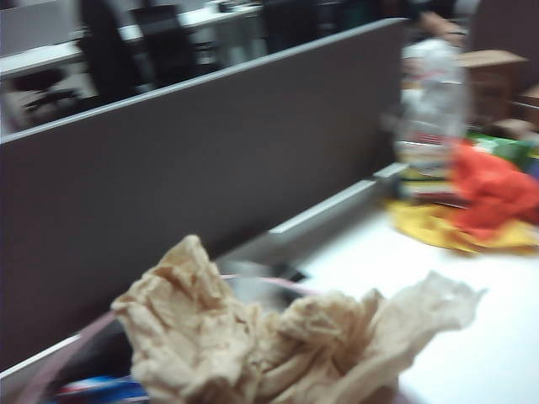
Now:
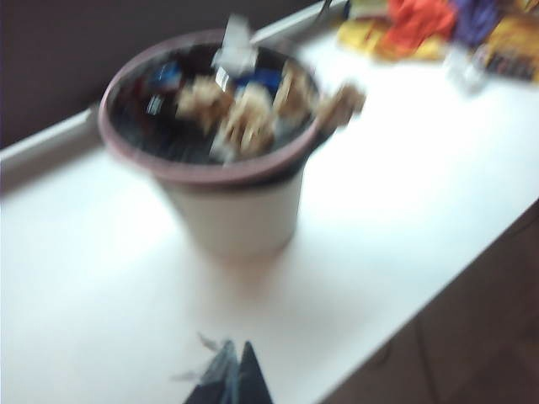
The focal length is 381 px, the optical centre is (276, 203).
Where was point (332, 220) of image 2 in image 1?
out of view
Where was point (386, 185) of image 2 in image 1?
out of view
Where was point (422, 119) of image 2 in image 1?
[537, 347]
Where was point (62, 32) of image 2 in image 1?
[45, 254]
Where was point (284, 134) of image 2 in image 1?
out of view
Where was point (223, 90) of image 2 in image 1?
out of view
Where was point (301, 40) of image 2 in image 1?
[346, 226]
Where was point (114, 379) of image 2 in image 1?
out of view
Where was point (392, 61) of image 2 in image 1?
[469, 252]
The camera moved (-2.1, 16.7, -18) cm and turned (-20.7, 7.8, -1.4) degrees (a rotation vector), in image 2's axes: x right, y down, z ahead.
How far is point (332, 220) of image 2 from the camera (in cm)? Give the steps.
Same point in image 1: out of view, so can't triangulate
Estimated depth: about 64.1 cm
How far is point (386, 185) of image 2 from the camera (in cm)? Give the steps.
Same point in image 1: out of view, so can't triangulate
Estimated depth: about 67.9 cm
